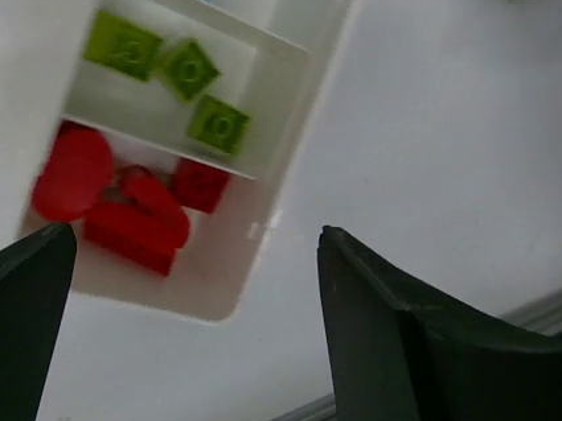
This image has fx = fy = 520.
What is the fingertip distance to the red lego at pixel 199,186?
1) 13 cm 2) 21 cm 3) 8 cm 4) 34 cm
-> 2
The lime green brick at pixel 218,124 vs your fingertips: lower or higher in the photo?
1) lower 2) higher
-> 2
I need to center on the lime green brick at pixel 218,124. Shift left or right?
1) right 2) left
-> 1
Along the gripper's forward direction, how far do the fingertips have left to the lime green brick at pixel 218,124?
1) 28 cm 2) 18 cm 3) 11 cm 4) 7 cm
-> 2
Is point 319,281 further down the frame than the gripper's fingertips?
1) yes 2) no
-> 1
